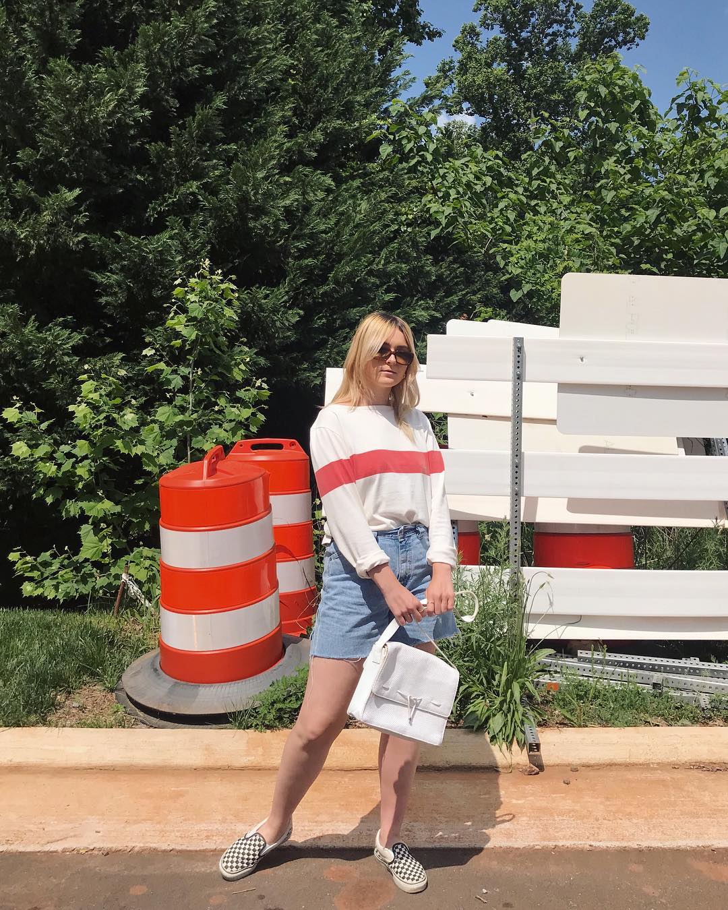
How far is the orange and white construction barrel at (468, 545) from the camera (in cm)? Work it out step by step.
Endpoints: (468, 520), (469, 565)
Actual span ≈ 26.5 cm
Span in the image = √((469 − 468)² + (565 − 520)²) = 45 px
Focal length ≈ 740 px
Depth = focal length × actual span / span in the image = 740 × 26.5 / 45 = 435.8 cm
